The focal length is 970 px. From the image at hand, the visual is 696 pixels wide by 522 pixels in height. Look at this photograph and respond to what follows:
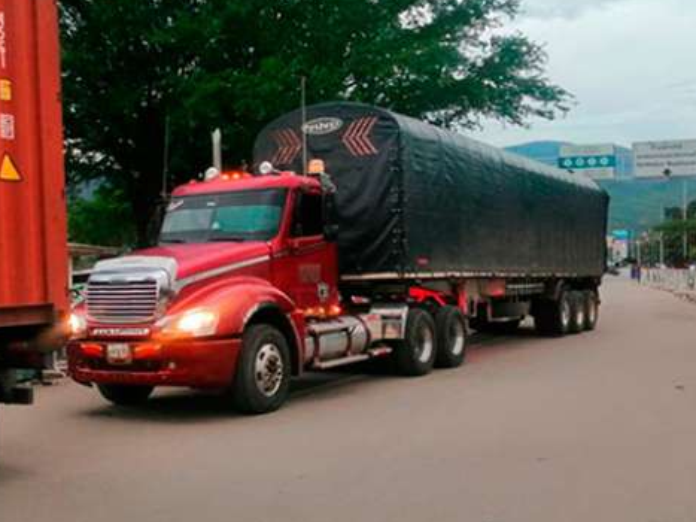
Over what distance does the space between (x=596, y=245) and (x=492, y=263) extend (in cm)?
799

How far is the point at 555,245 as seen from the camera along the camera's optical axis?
2004cm

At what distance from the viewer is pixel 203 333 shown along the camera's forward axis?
366 inches

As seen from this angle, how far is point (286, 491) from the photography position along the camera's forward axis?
21.1 feet

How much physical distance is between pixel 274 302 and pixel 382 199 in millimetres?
3272

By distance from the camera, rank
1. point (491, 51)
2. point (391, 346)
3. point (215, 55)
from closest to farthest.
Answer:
point (391, 346)
point (215, 55)
point (491, 51)

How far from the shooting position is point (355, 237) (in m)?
13.1

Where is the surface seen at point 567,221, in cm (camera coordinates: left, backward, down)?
(-467, -2090, -84)

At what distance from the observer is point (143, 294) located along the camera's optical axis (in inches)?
373

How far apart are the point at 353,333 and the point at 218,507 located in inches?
241

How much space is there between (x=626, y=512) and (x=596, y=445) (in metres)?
2.11

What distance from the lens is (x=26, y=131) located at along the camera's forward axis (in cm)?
682

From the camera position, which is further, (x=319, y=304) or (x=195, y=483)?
(x=319, y=304)

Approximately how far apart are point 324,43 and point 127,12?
5.07m

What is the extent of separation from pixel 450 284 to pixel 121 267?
6.59 metres

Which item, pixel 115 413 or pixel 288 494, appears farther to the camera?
pixel 115 413

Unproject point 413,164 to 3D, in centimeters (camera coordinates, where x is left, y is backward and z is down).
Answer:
(-90, -1334, -132)

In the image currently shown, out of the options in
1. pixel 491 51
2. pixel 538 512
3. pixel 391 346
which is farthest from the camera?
pixel 491 51

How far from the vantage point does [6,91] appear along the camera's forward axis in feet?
22.0

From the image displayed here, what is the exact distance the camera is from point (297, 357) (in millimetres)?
10601

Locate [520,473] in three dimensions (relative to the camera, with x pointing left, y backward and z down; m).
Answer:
(-1.23, -6.94, 1.51)

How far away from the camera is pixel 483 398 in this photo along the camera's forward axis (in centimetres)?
1086
